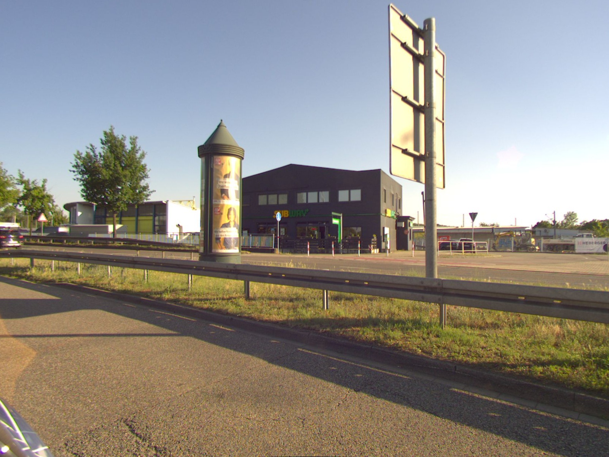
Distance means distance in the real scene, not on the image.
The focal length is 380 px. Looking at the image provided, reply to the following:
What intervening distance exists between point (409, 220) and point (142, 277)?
111 ft

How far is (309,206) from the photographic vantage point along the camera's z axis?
36724 millimetres

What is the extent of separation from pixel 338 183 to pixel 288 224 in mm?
6392

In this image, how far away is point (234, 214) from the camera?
547 inches

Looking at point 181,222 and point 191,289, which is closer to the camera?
point 191,289

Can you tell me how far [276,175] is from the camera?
1516 inches

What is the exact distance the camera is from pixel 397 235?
40597 mm

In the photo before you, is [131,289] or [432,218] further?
[131,289]

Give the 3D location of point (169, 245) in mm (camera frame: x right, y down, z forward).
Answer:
(-10250, 1270, 29050)

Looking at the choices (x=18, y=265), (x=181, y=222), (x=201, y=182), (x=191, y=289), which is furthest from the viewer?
(x=181, y=222)

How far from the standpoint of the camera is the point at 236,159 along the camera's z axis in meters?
14.1

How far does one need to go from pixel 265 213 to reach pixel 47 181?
22713 millimetres

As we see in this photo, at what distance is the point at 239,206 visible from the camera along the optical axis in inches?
561

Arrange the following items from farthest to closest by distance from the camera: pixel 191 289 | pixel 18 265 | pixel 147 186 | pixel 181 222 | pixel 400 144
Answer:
pixel 181 222 > pixel 147 186 > pixel 18 265 > pixel 191 289 > pixel 400 144

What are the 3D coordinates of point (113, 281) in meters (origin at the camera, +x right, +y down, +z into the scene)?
(-5.46, 1.47, 11.01)

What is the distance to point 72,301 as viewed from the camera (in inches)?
345

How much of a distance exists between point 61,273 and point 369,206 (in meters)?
25.3

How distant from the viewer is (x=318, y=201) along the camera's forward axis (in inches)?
1438

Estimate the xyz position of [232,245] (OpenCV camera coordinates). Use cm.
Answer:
(-259, 57, 1375)

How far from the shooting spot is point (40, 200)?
3825 centimetres

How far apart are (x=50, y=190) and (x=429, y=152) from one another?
42919 mm

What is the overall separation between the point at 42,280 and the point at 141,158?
78.5 feet

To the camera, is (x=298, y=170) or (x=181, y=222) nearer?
(x=298, y=170)
